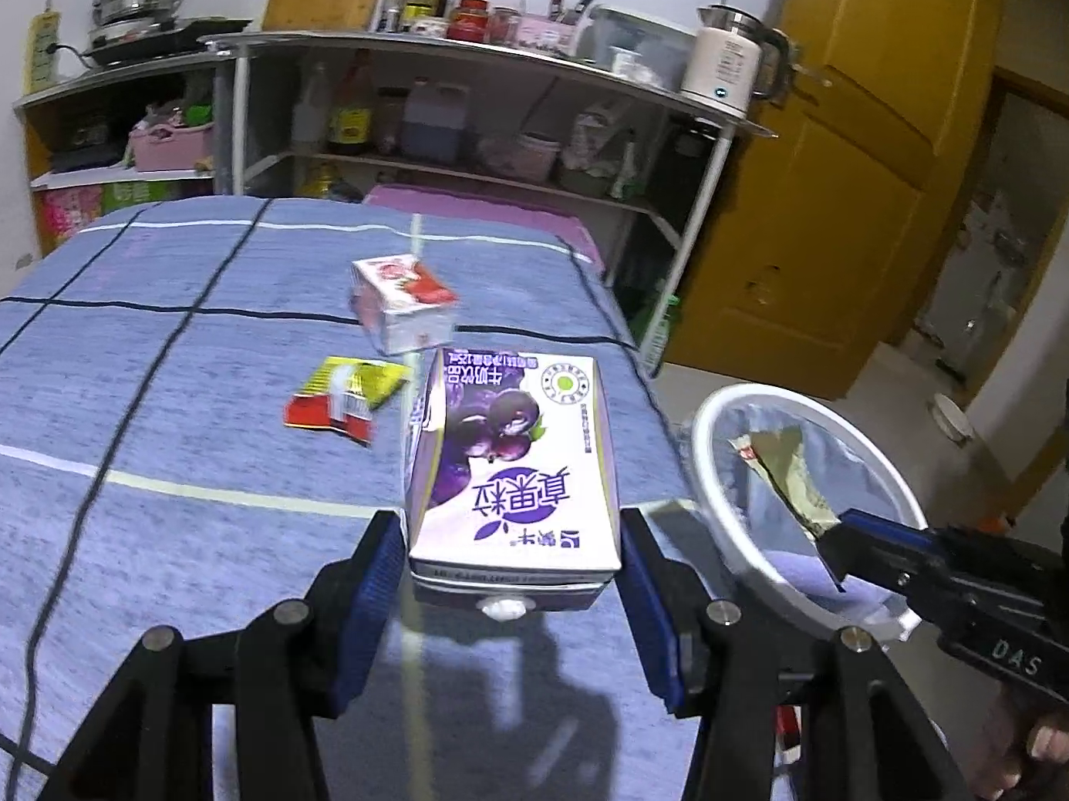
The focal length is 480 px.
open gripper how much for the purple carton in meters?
0.052
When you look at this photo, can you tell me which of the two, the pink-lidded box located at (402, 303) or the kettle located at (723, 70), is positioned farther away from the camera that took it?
kettle
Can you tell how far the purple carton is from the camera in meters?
0.113
